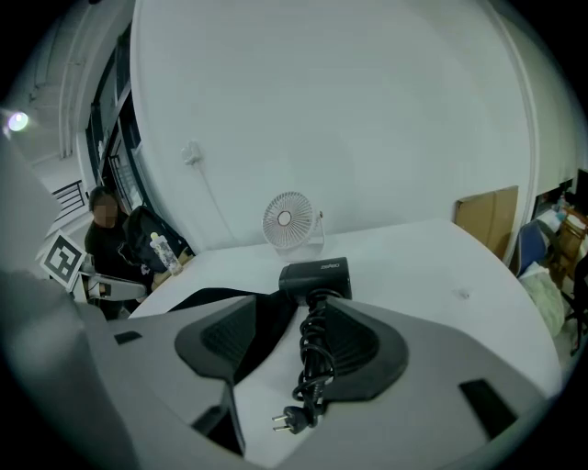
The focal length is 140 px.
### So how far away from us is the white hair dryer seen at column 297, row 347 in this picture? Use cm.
I can't tell, because I don't see any white hair dryer.

### At which pixel can you see the dryer, and how far away, in cm?
column 316, row 277, 20.2 cm

### From the camera's point of view, which is nearer: point column 311, row 256 or point column 266, row 251?
point column 311, row 256

